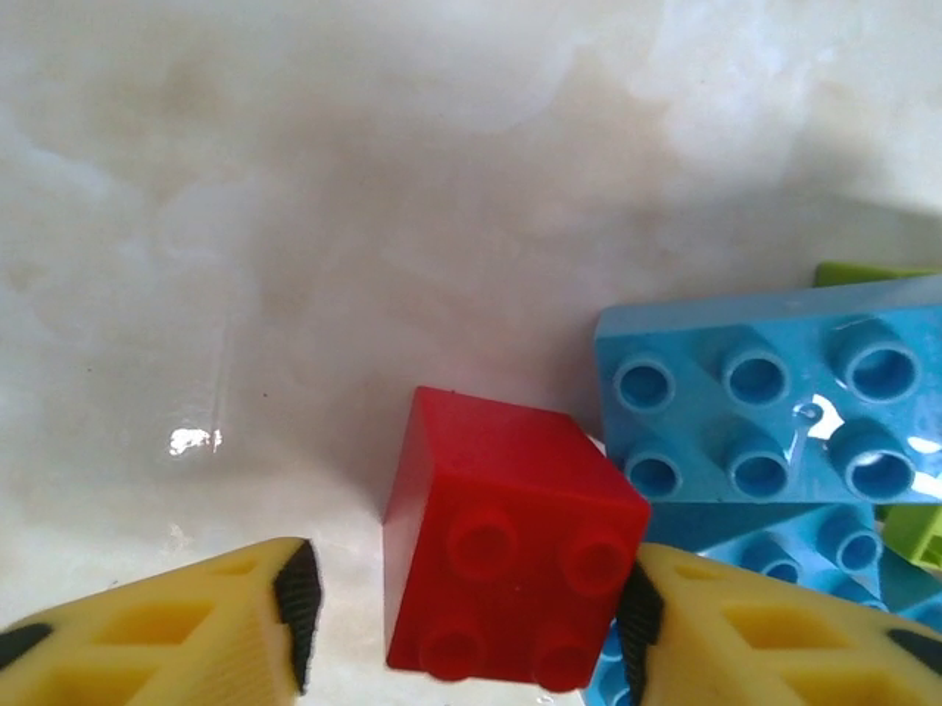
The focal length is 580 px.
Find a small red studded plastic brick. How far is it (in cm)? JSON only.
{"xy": [515, 525], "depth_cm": 7.6}
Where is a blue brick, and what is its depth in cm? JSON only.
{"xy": [786, 396], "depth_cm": 8.7}
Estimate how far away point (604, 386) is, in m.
0.10
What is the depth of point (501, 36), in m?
0.10
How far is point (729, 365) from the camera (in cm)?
8.5
